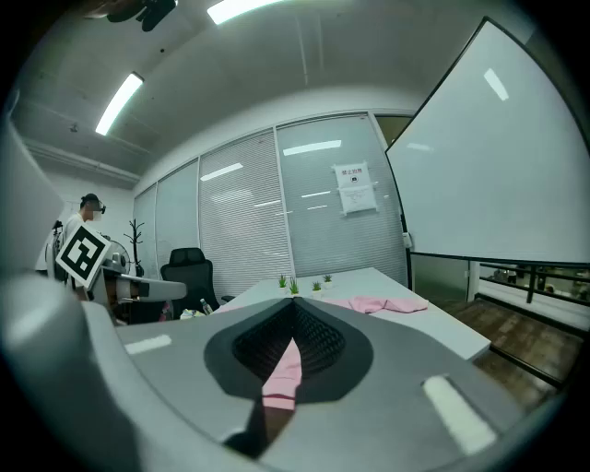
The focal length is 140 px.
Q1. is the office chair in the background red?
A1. No, it's black.

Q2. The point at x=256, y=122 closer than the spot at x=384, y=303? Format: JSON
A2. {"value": false}

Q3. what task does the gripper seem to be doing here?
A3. It looks like it's handling pink fabric at a white table, maybe to fold or tidy it.

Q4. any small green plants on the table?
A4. Yes, there are a few small green plants toward the back of the table.

